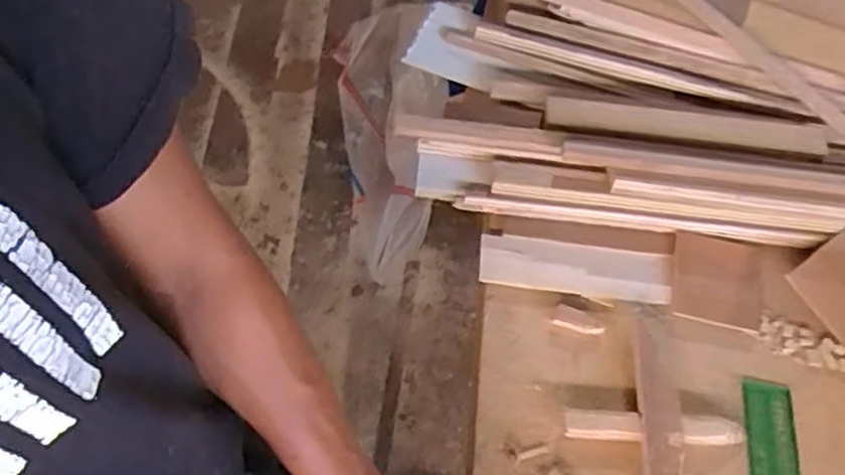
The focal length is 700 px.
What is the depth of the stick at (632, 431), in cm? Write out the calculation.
Endpoints: (564, 423), (743, 432)
Actual size ≈ 15.6 cm
Size in pixels = √((743 − 564)² + (432 − 423)²) = 179 px
Distance = focal length × actual size ÷ size in pixels = 700 × 15.6 ÷ 179 = 61.0 cm
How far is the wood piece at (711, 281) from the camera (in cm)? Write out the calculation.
Endpoints: (717, 238), (717, 324)
Actual size ≈ 8.3 cm
Size in pixels = 324 − 238 = 86 px
Distance = focal length × actual size ÷ size in pixels = 700 × 8.3 ÷ 86 = 67.6 cm
